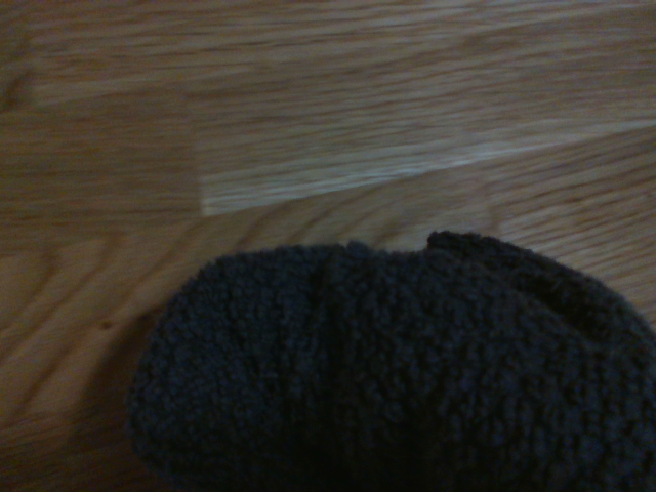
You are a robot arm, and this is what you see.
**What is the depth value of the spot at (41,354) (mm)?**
I'd say 183 millimetres.

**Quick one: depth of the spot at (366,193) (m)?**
Looks like 0.205 metres.

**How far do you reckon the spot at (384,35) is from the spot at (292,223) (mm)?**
approx 77 millimetres

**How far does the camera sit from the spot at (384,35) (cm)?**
I'd say 22.0 centimetres.

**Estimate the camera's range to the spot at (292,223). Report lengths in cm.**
I'd estimate 20.0 centimetres.

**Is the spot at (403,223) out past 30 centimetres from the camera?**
No.

